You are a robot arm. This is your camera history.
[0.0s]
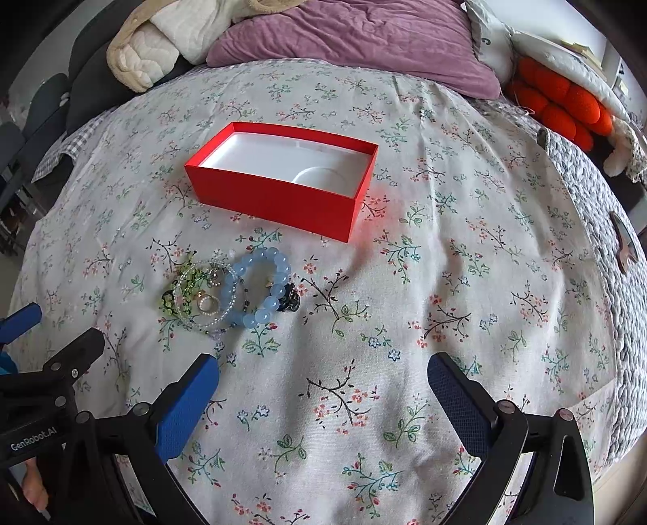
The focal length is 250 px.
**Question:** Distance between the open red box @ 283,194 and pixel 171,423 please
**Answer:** 18.5cm

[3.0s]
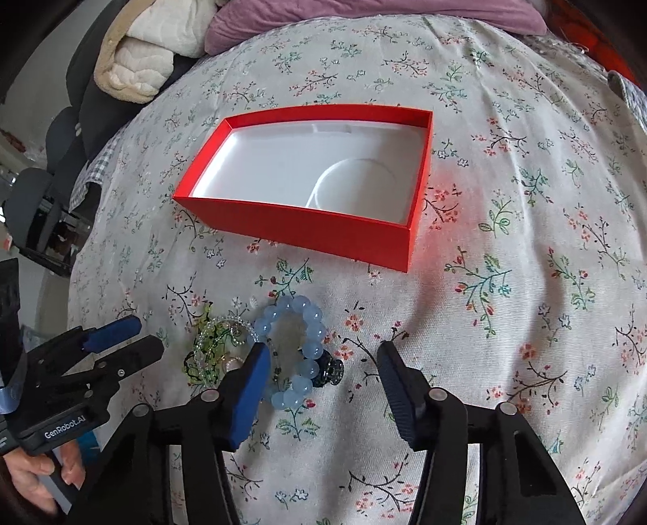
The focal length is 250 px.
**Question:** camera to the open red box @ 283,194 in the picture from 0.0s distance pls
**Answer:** 20.0cm

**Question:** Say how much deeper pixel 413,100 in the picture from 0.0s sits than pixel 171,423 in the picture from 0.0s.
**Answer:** 26.5cm

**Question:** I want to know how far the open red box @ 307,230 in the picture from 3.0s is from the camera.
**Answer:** 14.1cm

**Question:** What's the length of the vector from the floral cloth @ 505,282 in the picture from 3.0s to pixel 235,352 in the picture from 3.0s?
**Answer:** 19.0cm

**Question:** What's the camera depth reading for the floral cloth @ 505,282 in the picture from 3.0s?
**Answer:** 12.5cm

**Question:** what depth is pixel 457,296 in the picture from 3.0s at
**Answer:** 13.2cm

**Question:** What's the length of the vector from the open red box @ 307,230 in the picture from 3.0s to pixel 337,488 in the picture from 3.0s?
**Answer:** 15.9cm

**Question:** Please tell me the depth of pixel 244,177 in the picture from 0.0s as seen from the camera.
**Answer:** 19.4cm

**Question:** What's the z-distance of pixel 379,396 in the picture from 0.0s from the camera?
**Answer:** 16.5cm

